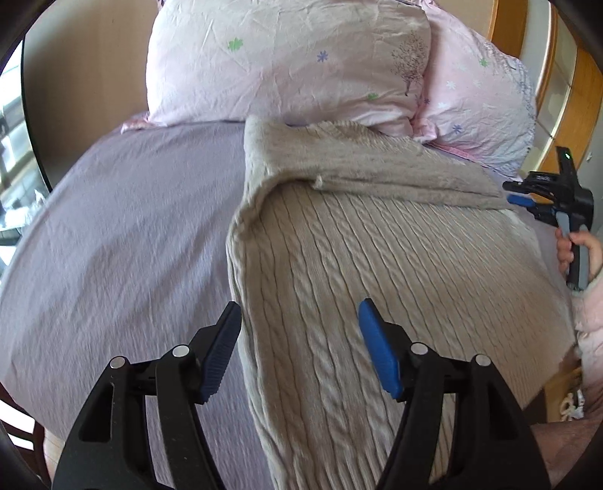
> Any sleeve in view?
yep
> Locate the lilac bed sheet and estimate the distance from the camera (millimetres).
113,234, 179 mm
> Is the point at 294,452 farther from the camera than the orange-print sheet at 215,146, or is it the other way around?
I can't find the orange-print sheet in this picture.
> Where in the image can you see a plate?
I'd need a view that shows the plate, and this one doesn't.
